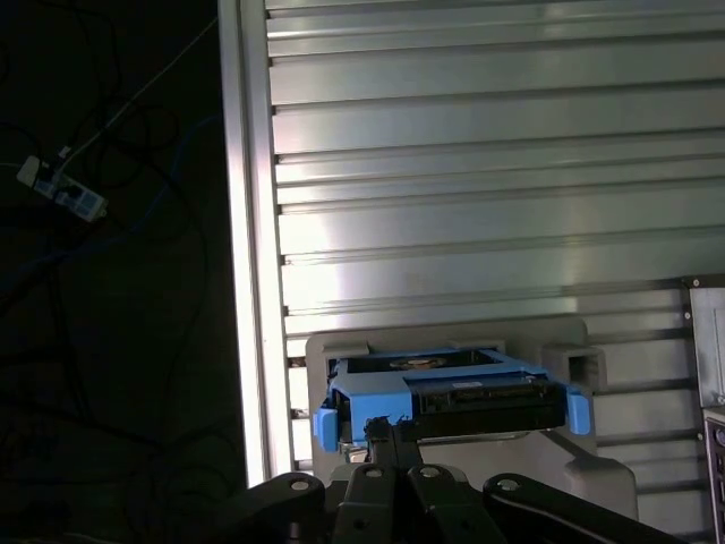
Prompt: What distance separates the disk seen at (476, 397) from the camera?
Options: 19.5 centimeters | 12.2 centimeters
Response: 19.5 centimeters

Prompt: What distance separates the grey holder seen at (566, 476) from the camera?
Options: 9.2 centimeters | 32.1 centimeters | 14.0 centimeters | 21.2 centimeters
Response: 21.2 centimeters

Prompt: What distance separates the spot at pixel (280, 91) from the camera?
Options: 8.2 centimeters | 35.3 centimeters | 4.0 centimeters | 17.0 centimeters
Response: 35.3 centimeters

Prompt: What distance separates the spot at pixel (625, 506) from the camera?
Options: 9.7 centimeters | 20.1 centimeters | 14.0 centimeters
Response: 20.1 centimeters

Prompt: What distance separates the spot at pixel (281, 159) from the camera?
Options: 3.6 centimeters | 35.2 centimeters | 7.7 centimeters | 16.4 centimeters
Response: 35.2 centimeters

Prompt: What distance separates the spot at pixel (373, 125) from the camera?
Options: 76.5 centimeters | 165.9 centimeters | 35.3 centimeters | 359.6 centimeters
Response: 35.3 centimeters

